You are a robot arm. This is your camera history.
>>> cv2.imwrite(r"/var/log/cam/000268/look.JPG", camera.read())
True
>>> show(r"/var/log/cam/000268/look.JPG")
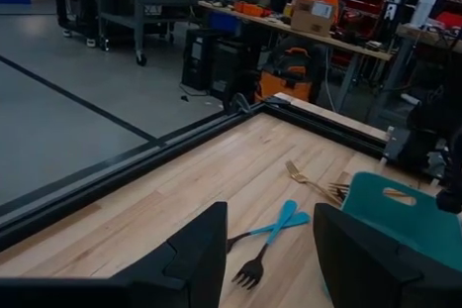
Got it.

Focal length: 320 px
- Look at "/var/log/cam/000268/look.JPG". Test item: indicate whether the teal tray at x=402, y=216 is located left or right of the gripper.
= right
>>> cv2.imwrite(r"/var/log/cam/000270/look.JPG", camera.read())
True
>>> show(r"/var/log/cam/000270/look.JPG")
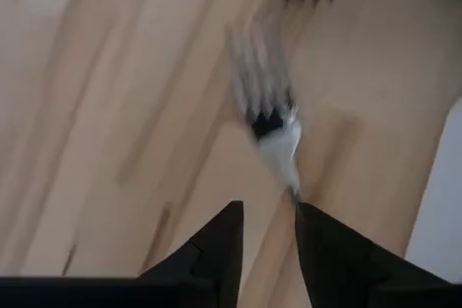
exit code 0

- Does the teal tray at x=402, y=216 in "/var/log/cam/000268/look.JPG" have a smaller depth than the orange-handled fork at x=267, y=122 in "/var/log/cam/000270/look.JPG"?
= nope
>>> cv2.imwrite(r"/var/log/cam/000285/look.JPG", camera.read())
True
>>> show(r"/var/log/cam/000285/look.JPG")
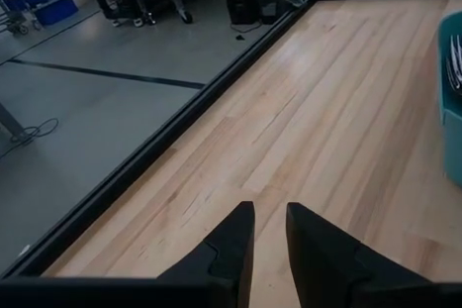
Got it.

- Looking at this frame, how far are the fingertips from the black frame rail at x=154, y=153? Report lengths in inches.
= 12.7
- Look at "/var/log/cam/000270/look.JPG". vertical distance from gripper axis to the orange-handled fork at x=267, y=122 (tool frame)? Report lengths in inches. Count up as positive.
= 0.8
